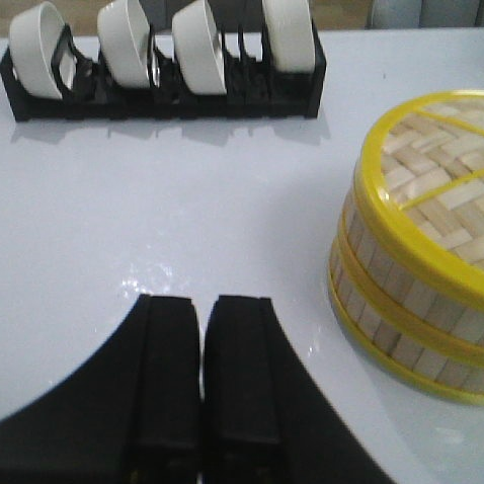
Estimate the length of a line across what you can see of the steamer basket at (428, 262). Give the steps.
True size: about 24.2 cm
Opposite edges: (427, 96), (427, 389)
Apparent size = 389 - 96 = 293 px
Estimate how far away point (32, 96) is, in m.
0.652
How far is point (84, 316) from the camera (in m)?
0.456
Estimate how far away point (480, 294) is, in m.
0.313
